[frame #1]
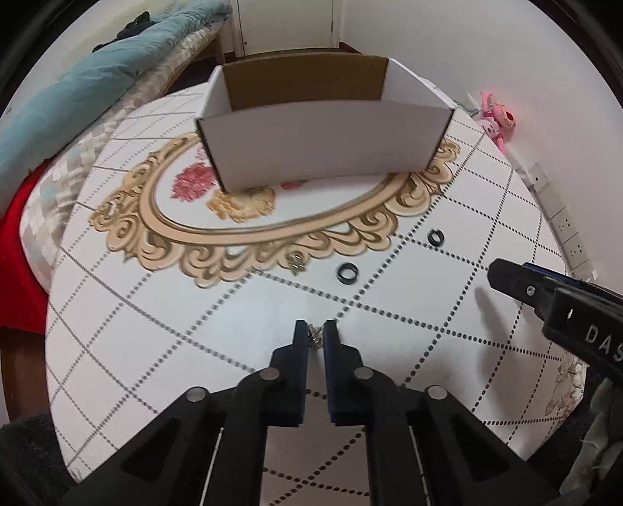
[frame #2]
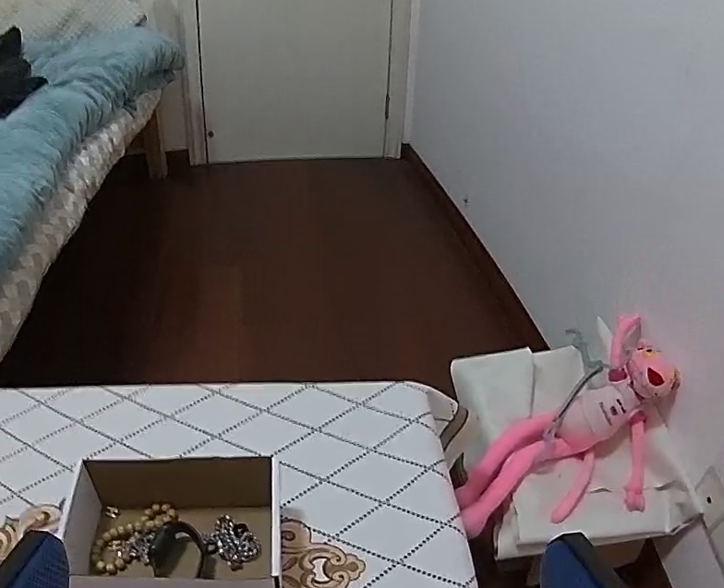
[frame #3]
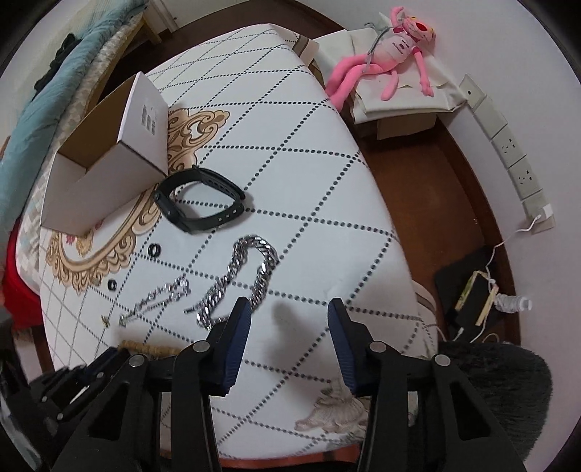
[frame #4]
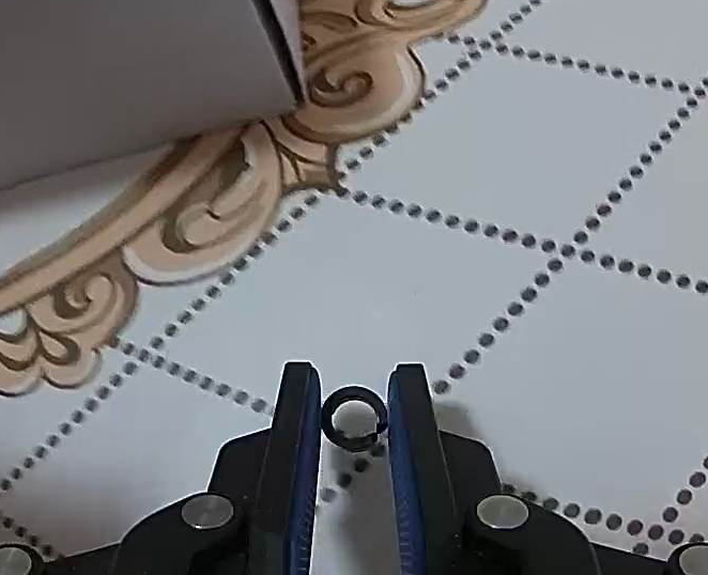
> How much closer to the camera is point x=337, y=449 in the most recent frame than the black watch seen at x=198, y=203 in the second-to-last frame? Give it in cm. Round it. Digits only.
4
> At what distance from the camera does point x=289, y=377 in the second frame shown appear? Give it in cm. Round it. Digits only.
131
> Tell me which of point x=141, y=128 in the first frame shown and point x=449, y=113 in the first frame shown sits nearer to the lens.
point x=449, y=113 in the first frame shown
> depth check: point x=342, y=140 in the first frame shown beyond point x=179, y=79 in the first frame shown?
Nope.
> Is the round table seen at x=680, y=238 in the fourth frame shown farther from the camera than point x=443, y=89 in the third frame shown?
Nope.
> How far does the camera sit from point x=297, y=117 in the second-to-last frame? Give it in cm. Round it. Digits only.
18
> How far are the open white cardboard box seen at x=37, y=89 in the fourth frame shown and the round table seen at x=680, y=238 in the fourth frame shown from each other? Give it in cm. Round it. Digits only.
17
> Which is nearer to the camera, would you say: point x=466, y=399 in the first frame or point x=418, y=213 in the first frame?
point x=466, y=399 in the first frame
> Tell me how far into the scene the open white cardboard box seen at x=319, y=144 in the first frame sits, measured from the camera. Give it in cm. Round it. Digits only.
15
